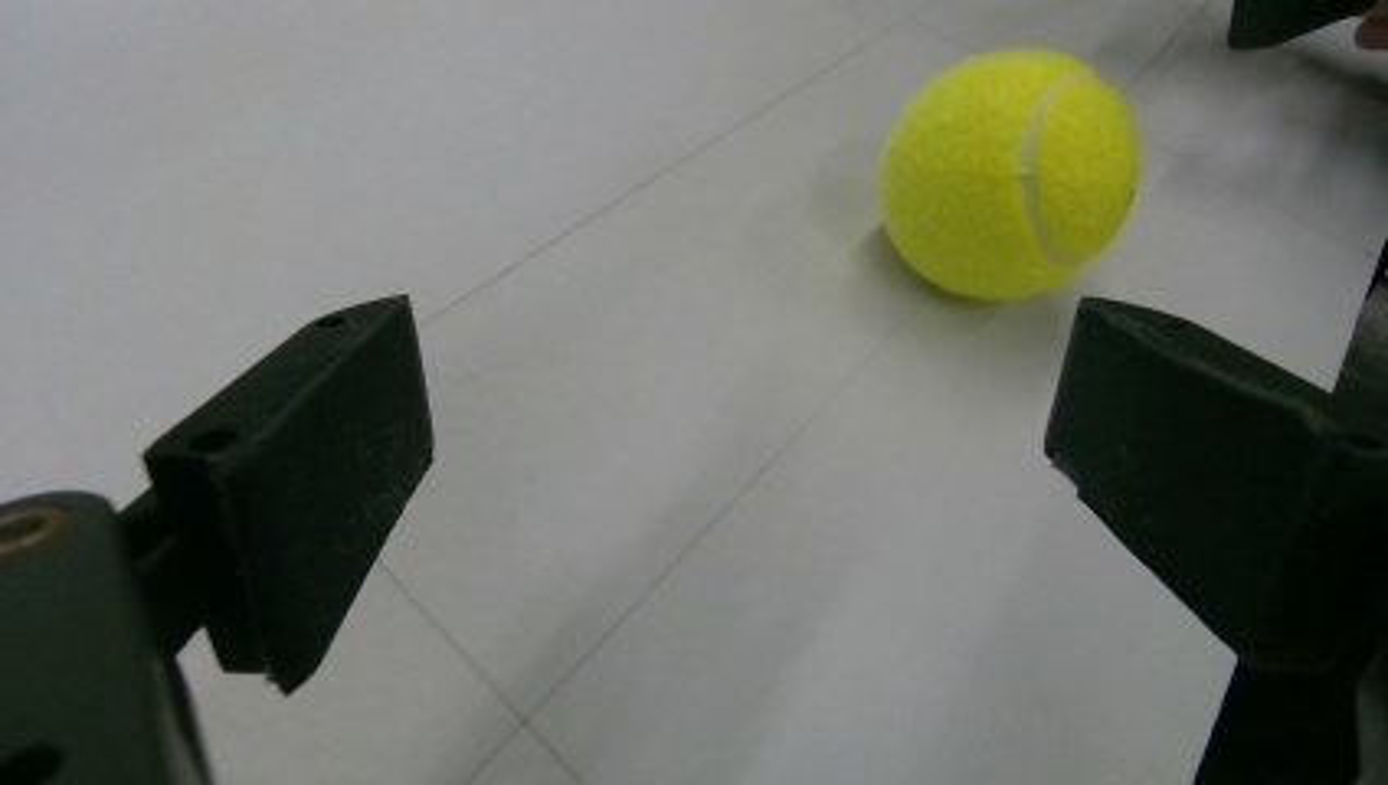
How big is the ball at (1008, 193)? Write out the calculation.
Physical size: about 6.4 cm
Edges: (1008, 47), (1008, 299)
Apparent size = 299 - 47 = 252 px
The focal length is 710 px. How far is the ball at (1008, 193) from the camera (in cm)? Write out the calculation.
Depth = focal length * physical size / apparent size = 710 * 6.4 / 252 = 18.0 cm
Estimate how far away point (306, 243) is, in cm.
19.9
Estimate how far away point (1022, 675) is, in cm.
15.3
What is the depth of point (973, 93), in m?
0.175
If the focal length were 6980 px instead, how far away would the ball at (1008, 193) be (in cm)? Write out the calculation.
Depth = focal length * physical size / apparent size = 6980 * 6.4 / 252 = 177.3 cm
